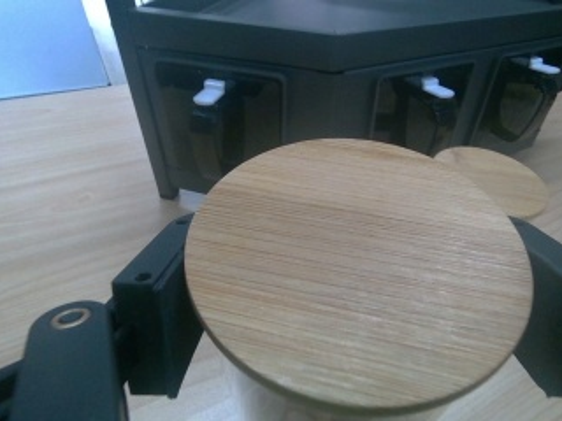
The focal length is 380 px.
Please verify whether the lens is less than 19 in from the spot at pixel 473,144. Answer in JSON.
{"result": true}

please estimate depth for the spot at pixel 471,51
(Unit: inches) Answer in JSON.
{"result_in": 9.7}

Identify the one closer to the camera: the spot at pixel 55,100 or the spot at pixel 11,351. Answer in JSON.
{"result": "spot at pixel 11,351"}

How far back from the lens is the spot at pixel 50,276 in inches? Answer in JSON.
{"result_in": 10.4}

